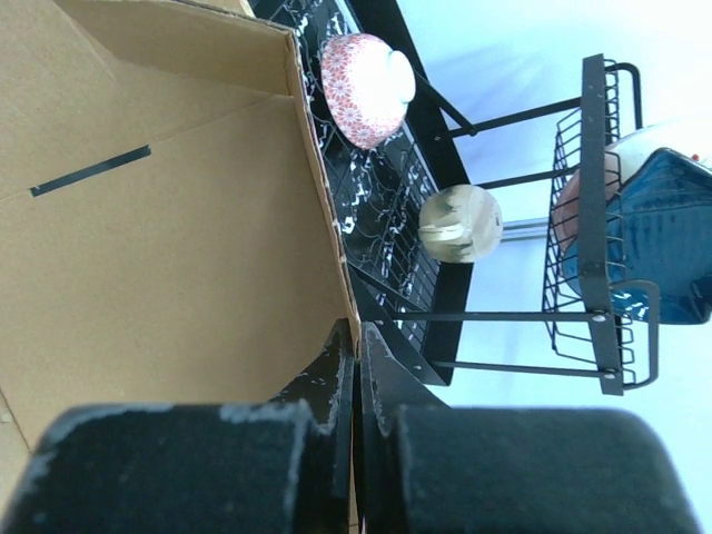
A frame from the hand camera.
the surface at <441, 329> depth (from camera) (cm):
56.3
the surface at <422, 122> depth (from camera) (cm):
54.9
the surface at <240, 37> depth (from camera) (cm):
14.1
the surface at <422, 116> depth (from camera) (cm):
54.1
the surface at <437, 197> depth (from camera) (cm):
56.1
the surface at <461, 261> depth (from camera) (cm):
56.8
